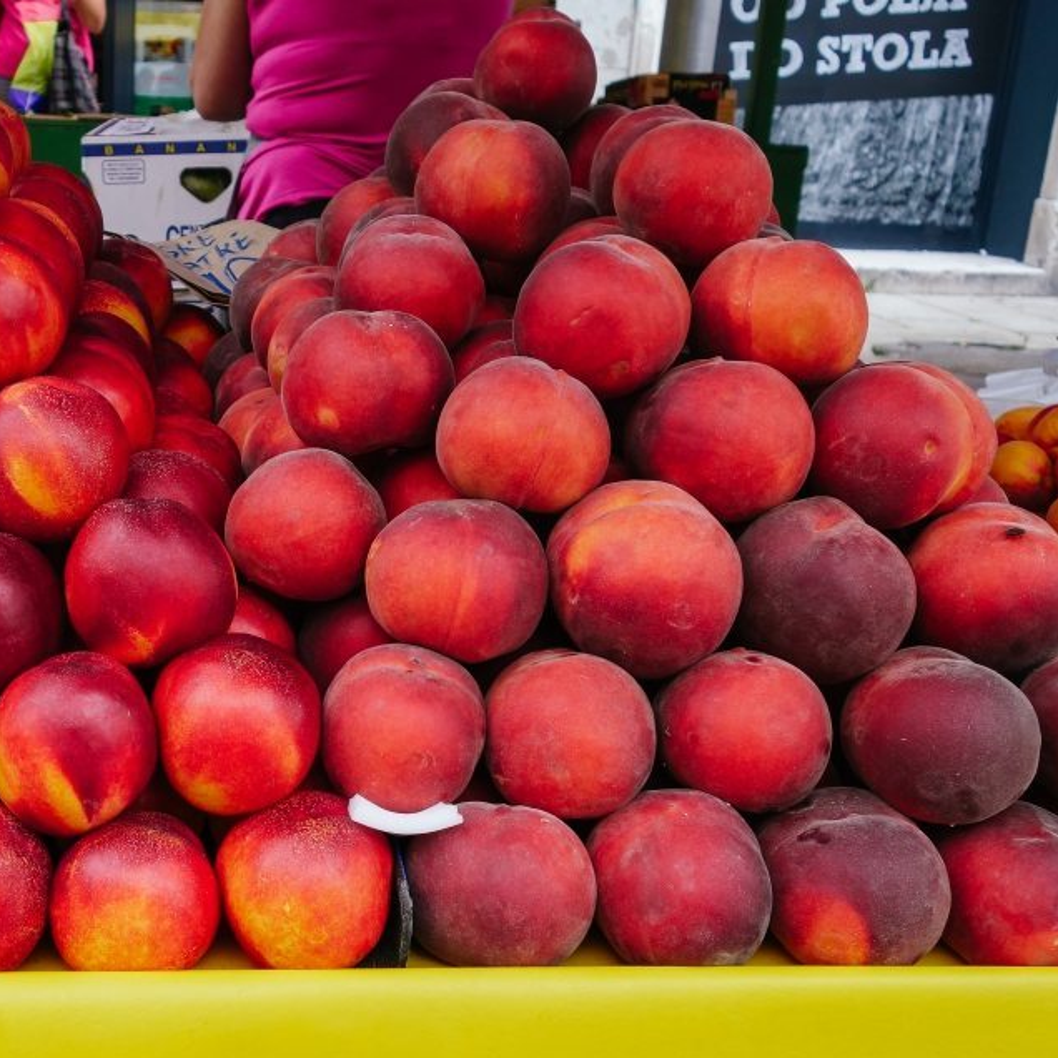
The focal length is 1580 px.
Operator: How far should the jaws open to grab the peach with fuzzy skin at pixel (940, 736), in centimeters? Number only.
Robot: 7.4
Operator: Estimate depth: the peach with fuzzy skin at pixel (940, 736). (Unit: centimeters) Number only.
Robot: 68.8
